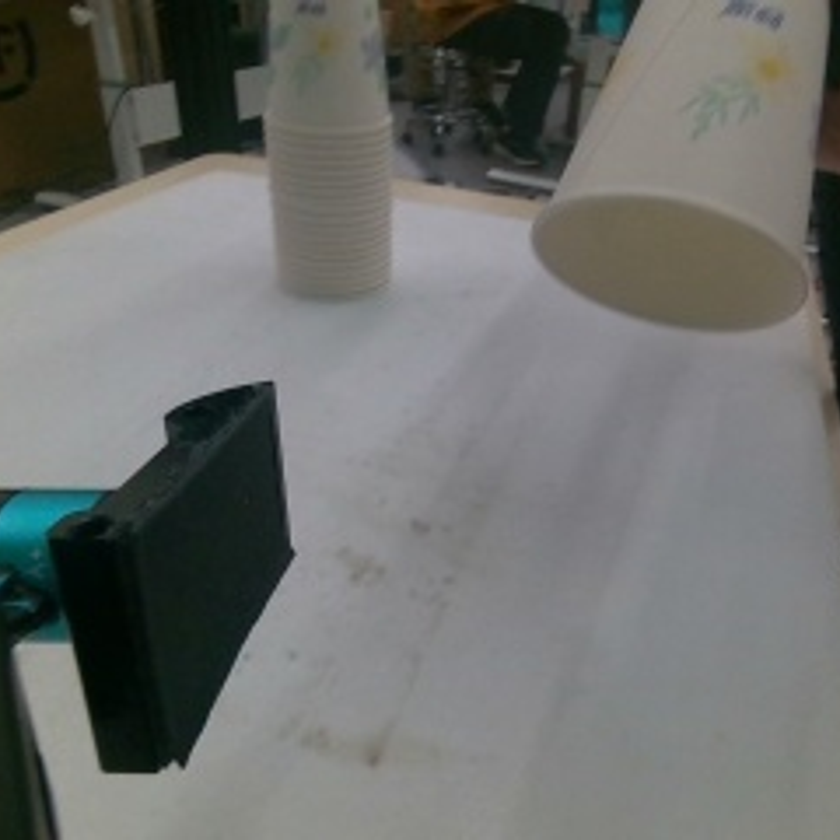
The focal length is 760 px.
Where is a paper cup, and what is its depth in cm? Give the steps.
Location: (673, 222)
Opposite edges: (578, 150), (808, 168)
Size in the image = sqrt((808 - 578)^2 + (168 - 150)^2) = 231 px
Physical size ≈ 5.7 cm
Depth = focal length * physical size / size in the image = 760 * 5.7 / 231 = 18.8 cm
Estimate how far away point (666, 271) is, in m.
0.196
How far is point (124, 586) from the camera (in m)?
0.066
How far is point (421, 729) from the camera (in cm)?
22.3
